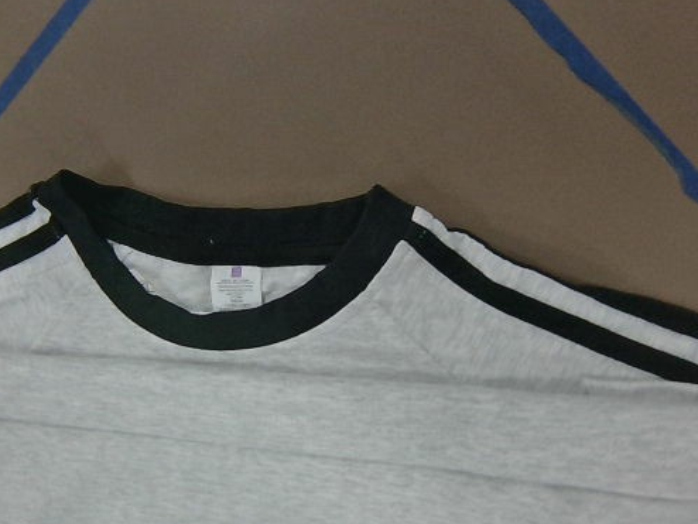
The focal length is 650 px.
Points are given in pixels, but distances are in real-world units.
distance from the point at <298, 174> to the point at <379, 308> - 7.4 cm.
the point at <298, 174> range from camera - 30.8 cm.
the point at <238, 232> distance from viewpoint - 31.6 cm.
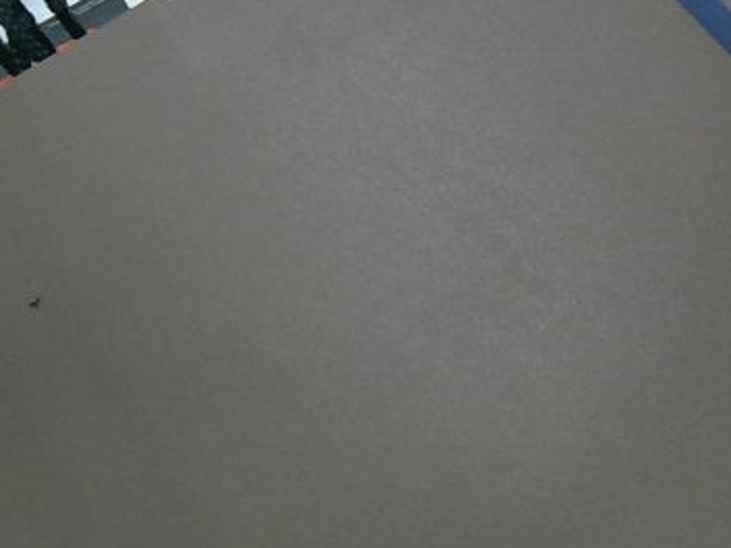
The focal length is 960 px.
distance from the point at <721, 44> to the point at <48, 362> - 21.8 cm.
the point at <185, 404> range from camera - 26.7 cm.
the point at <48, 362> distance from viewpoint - 28.1 cm.
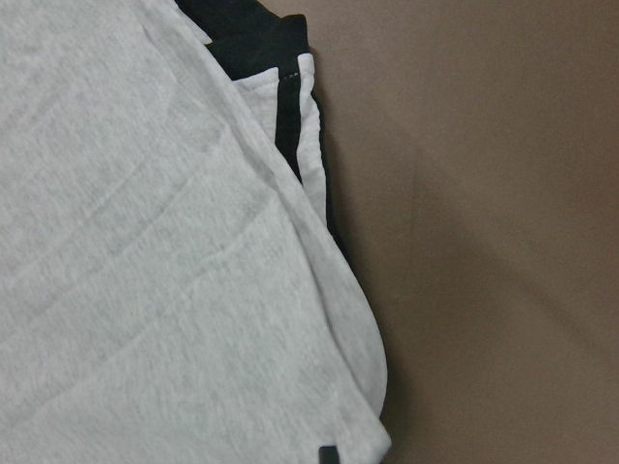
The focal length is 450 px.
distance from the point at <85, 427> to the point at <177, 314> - 7.6 cm.
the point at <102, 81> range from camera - 23.6 cm.
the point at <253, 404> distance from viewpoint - 20.9 cm.
